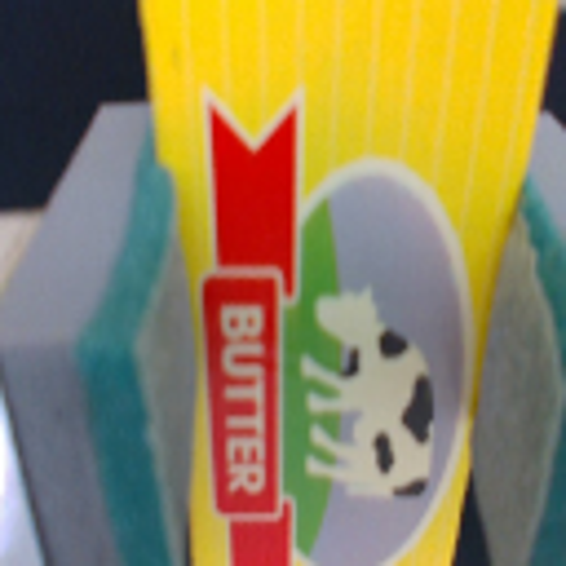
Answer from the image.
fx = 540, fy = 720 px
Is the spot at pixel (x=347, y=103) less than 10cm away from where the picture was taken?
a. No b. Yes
b
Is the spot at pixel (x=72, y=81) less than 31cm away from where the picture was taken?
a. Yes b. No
a
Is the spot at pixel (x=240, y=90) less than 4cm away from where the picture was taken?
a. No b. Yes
a
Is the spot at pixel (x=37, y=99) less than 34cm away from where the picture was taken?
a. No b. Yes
b
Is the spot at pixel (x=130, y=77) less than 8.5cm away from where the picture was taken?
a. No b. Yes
a
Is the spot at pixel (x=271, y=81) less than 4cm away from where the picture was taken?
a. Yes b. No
b
